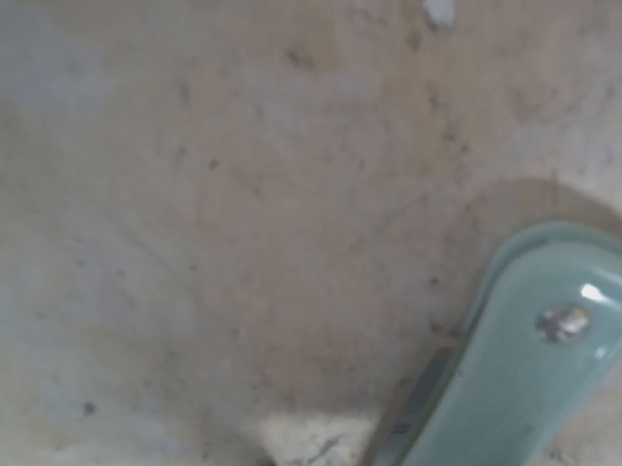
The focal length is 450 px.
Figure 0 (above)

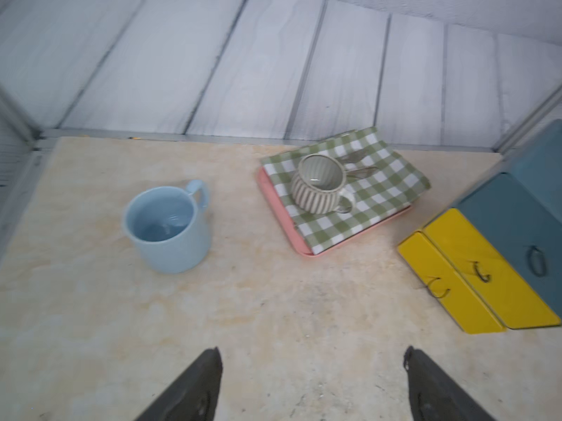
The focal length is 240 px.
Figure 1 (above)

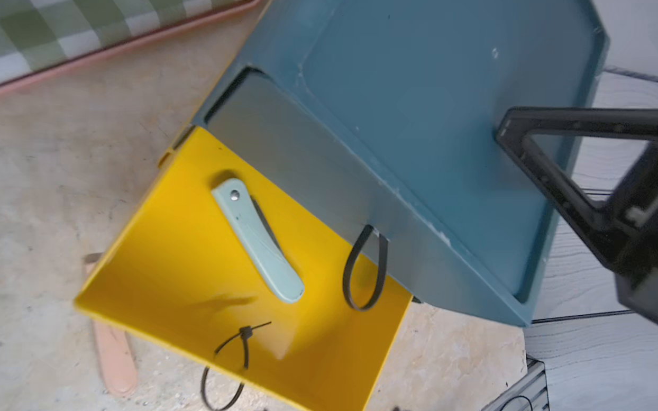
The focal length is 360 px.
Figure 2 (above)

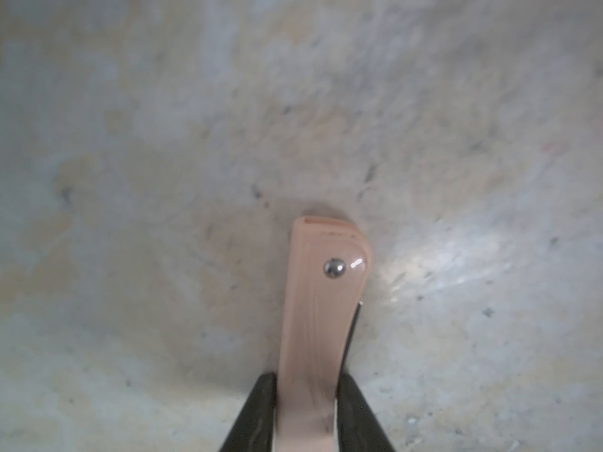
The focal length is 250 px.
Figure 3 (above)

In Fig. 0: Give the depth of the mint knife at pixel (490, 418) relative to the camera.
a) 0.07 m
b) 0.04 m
a)
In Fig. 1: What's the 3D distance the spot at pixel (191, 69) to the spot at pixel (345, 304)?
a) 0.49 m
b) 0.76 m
a)
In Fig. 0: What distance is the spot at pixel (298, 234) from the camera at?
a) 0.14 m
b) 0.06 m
b)
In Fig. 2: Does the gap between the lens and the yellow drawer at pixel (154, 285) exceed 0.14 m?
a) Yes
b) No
a)
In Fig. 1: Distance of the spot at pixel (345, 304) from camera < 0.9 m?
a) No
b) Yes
b)
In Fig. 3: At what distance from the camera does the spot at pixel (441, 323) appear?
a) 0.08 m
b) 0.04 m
a)
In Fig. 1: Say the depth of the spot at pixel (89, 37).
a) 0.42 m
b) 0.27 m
a)
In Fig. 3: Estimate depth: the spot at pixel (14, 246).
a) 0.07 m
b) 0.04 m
a)
